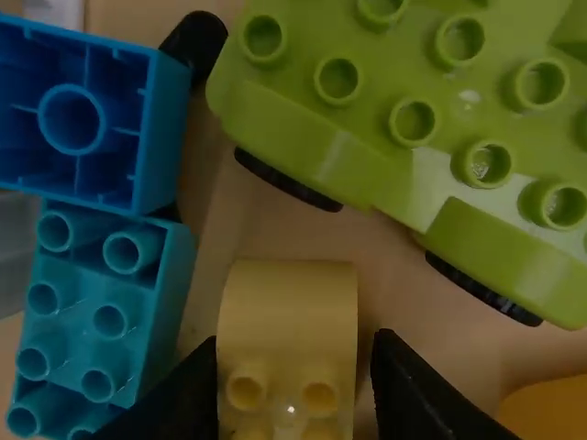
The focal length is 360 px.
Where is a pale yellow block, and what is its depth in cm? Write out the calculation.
Location: (286, 343)
Opposite edges: (217, 350), (356, 350)
Span in the image = 356 - 217 = 139 px
Actual span ≈ 3.1 cm
Depth = focal length * actual span / span in the image = 360 * 3.1 / 139 = 8.0 cm
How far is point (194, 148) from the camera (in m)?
0.097
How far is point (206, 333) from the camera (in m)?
0.106
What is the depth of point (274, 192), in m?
0.097
